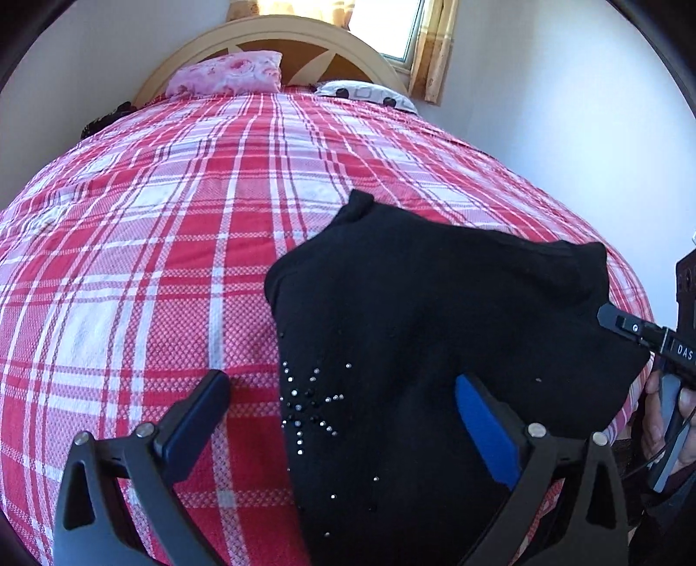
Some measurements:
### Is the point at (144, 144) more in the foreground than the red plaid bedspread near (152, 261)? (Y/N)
N

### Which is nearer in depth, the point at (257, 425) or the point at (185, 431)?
That's the point at (185, 431).

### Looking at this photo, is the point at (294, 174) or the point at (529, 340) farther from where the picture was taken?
It would be the point at (294, 174).

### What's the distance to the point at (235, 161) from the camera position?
The camera is 26.6 cm from the point at (235, 161).

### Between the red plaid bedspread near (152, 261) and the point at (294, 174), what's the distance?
Roughly 18.1 cm.

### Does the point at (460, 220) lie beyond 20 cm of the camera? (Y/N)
Y

